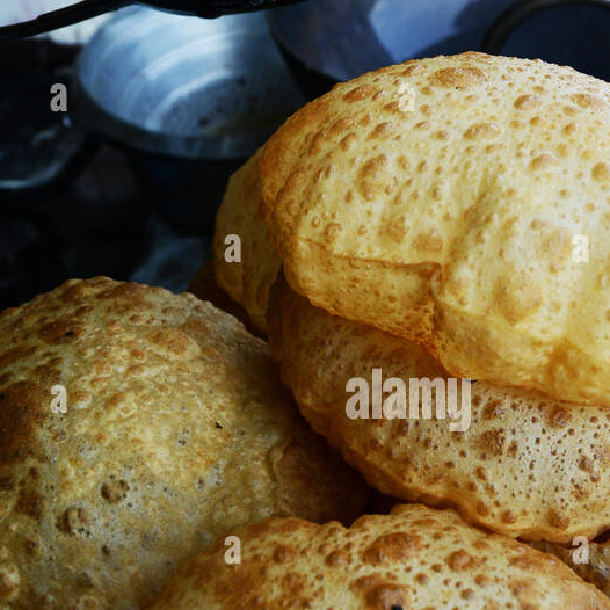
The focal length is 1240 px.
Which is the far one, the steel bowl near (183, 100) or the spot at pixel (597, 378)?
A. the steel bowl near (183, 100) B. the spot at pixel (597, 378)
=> A. the steel bowl near (183, 100)
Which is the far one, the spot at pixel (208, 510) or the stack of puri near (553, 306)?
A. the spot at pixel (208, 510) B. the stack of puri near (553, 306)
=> A. the spot at pixel (208, 510)
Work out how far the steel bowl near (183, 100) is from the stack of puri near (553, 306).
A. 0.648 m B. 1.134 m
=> A. 0.648 m
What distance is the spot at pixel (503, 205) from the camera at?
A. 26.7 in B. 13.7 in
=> B. 13.7 in
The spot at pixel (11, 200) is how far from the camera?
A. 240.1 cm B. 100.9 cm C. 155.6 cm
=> B. 100.9 cm
